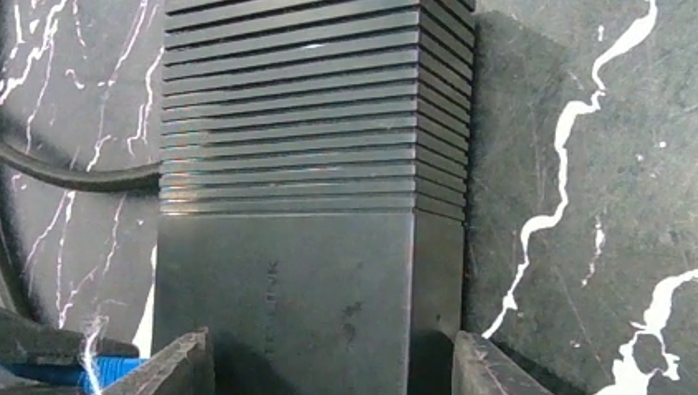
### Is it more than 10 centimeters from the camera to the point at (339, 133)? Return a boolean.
true

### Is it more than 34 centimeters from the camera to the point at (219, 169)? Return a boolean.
false

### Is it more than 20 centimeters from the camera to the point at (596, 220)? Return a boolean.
false

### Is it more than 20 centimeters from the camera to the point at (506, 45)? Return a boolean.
false

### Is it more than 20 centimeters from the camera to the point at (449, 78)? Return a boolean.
false

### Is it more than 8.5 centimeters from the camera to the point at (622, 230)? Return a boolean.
true

